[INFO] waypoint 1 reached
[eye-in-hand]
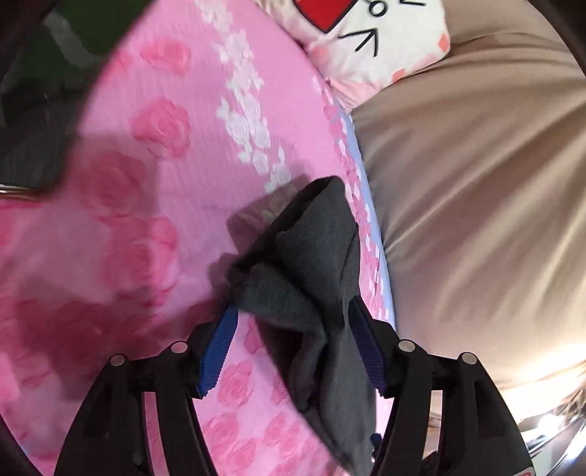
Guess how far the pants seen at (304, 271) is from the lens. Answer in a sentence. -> The pants seen at (304, 271) sit about 12.4 centimeters away.
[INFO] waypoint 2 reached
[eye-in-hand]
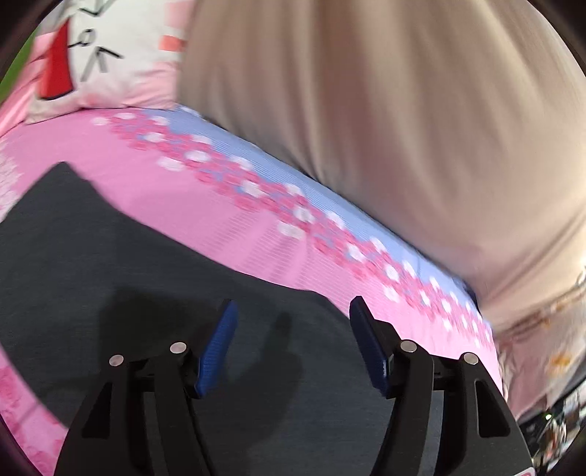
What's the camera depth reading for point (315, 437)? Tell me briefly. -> 13.3 centimeters.
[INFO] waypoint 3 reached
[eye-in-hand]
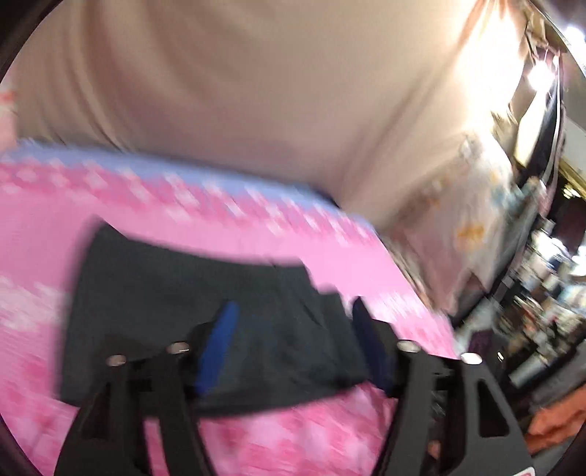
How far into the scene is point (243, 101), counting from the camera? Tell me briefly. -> Somewhere near 35.9 centimeters.
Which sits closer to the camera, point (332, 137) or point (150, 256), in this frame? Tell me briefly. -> Going with point (150, 256).
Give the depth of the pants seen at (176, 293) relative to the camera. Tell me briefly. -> Roughly 22.6 centimeters from the viewpoint.
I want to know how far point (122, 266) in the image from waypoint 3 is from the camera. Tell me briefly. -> Roughly 20.5 centimeters from the viewpoint.
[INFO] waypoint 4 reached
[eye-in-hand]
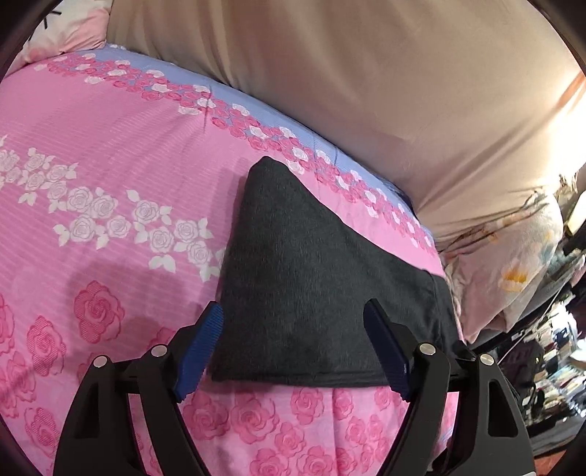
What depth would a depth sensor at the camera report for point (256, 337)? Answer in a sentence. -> Point (256, 337) sits about 14.6 centimeters away.
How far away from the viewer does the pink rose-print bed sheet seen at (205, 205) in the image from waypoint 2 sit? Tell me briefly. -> Estimated at 25.6 centimeters.
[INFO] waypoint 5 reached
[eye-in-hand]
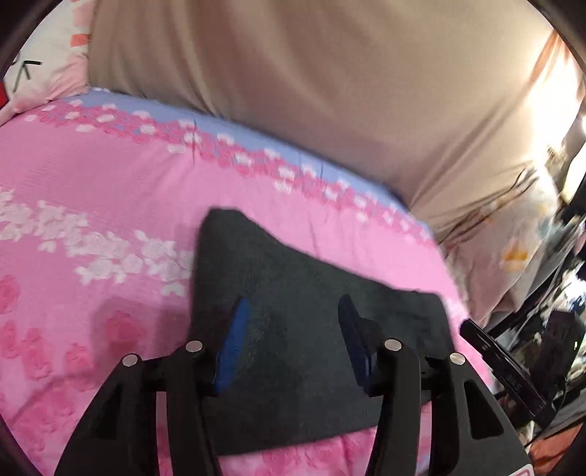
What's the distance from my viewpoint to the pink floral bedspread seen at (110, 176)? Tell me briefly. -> Somewhere near 20.1 centimeters.
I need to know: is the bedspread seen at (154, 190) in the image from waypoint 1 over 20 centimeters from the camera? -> no
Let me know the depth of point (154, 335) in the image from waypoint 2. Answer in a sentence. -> It's about 12.9 centimeters away.
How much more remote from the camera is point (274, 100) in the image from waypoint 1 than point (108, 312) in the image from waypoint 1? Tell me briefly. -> Roughly 13.1 centimeters.
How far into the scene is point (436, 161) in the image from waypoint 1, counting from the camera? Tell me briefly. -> Approximately 41.6 centimeters.
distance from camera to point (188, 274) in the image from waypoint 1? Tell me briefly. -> Roughly 10.7 centimeters from the viewpoint.
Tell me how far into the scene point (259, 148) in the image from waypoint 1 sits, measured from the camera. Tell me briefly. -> About 17.2 centimeters.
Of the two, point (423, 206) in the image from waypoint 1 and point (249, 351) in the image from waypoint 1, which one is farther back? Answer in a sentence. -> That's point (423, 206) in the image from waypoint 1.
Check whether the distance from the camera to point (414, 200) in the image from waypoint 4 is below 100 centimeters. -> yes
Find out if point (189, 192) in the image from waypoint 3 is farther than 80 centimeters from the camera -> no
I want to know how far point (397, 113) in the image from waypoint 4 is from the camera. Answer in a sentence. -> I'd estimate 37.8 centimeters.
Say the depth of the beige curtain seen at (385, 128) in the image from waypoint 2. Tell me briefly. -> Roughly 31.6 centimeters from the viewpoint.
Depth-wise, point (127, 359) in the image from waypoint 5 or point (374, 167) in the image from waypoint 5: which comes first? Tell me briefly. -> Point (127, 359) in the image from waypoint 5, it seems.
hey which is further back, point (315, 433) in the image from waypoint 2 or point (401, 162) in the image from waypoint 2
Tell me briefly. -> Probably point (401, 162) in the image from waypoint 2.
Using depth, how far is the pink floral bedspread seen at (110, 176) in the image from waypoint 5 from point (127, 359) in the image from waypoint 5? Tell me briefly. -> Somewhere around 25.3 centimeters.
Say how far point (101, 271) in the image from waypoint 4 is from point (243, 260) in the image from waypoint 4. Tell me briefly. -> Close to 11.2 centimeters.
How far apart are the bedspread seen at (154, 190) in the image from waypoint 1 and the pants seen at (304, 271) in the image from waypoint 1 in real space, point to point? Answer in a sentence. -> I'd say 8.9 centimeters.
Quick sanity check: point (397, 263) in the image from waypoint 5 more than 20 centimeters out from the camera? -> yes
